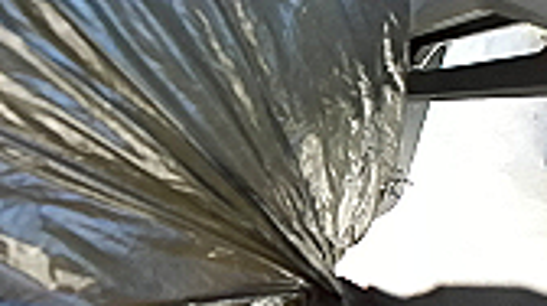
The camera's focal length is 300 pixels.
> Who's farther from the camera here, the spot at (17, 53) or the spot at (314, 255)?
That's the spot at (314, 255).
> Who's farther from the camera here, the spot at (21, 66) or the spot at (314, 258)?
That's the spot at (314, 258).
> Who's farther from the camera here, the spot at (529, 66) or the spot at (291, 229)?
That's the spot at (529, 66).
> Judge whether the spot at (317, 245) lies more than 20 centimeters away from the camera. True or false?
false
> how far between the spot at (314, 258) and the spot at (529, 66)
Around 17.6 centimeters.
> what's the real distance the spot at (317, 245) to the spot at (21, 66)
Looks like 13.3 centimeters.
